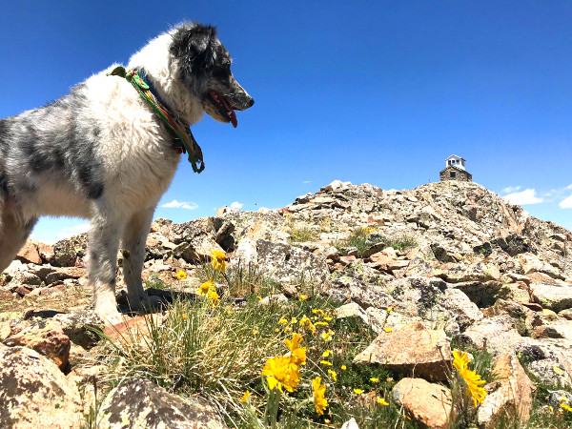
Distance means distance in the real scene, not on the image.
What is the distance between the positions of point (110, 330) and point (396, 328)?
2.45 meters

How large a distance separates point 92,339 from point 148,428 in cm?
141

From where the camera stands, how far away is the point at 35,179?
3.64m

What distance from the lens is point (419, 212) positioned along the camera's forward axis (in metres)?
15.6

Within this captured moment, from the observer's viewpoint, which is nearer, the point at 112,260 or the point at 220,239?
the point at 112,260

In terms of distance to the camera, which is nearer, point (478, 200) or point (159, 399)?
point (159, 399)

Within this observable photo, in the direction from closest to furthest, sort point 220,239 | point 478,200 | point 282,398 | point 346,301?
point 282,398
point 346,301
point 220,239
point 478,200

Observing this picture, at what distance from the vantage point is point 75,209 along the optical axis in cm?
378

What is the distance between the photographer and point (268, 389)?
70.7 inches

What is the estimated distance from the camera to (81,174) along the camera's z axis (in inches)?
136

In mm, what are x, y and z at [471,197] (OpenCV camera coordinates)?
(13052, -1174, 26125)

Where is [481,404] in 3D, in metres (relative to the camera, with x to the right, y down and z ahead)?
(1.11, 1.08, 2.10)

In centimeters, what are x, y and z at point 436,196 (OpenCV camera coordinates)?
(965, -113, 2386)

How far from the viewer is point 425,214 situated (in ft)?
50.2

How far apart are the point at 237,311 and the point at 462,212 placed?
22.5m

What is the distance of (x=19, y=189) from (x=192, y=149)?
1.74 meters

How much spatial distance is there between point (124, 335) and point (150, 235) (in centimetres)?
605

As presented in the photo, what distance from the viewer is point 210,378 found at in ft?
7.07

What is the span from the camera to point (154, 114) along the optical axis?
11.9ft

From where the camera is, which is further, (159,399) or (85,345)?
(85,345)

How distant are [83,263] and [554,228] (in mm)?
30962

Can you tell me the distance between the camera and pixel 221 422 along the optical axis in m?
1.93

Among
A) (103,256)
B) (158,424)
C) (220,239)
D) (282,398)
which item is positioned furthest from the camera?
(220,239)
